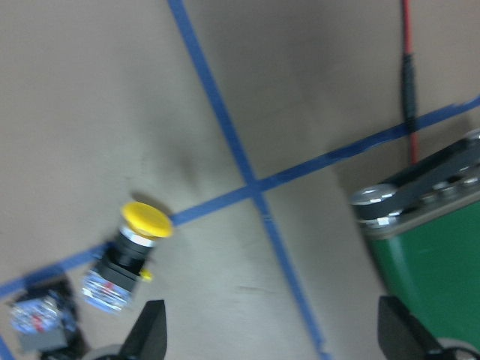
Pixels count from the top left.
[request] Give me the depth of the yellow button at 145,219. Report lengths in inches. Return JSON.
[reply] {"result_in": 9.8}
[request] Okay, and how long is the yellow button at 145,219 (inches)? Return JSON.
[reply] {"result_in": 1.6}
